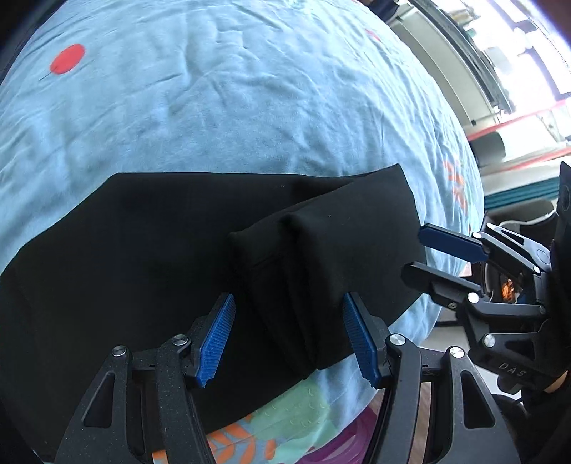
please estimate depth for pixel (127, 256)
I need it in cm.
10.7 cm
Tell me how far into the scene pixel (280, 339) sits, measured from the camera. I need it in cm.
13.1 cm
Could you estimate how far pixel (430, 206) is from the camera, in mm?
272 mm
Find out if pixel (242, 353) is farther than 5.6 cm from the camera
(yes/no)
yes
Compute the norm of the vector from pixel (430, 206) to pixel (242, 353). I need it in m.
0.307 m
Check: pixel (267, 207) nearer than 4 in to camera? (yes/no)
no
